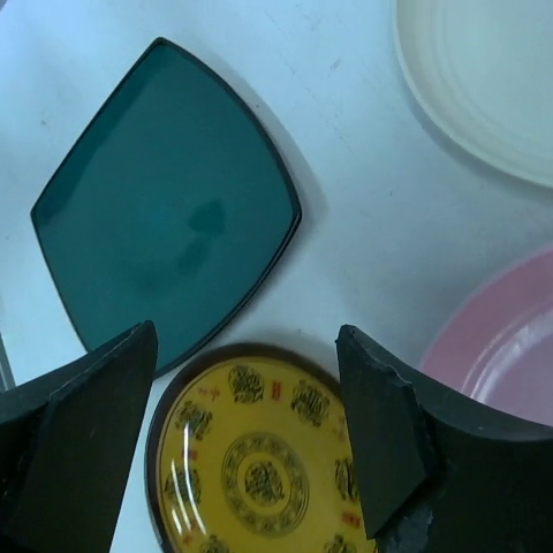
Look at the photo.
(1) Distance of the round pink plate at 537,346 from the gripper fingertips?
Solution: 12.5cm
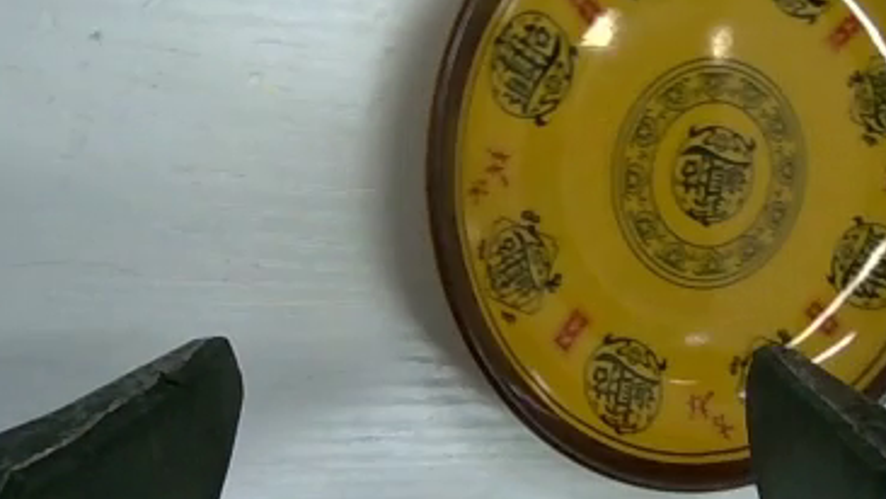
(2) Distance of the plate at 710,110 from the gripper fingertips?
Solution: 10.4cm
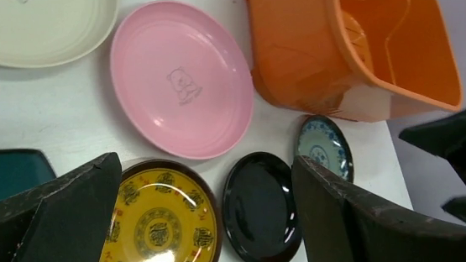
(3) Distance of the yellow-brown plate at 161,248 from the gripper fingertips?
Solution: 23.0cm
